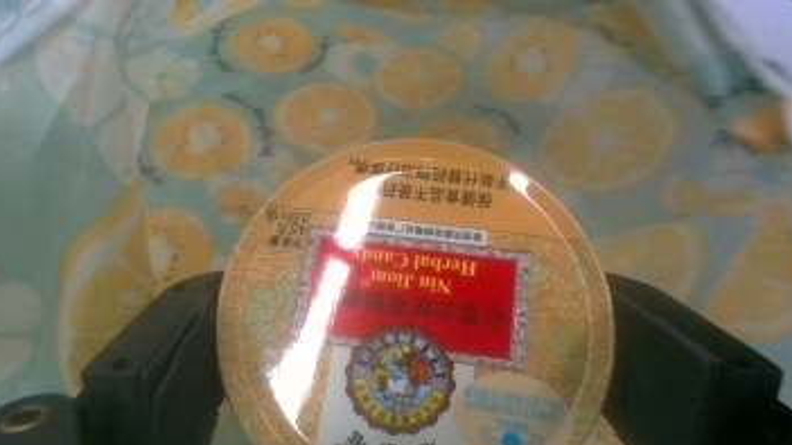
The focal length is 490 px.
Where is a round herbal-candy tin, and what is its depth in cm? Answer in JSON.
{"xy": [414, 319], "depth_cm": 7.6}
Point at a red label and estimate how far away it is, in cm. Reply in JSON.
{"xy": [441, 292], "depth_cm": 7.7}
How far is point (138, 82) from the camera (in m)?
0.25
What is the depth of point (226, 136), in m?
0.23
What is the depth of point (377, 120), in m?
0.24
